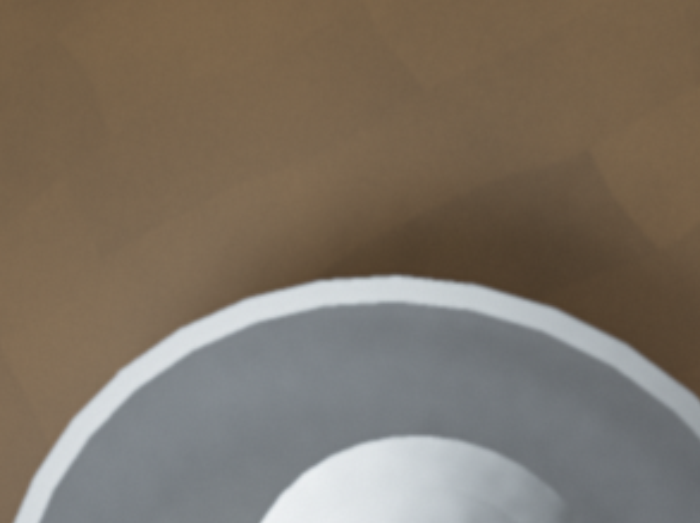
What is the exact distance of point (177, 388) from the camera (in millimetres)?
177

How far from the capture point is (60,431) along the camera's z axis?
0.700ft

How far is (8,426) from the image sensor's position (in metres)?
0.21

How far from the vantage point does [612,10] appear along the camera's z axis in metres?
0.19

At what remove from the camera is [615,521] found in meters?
0.19
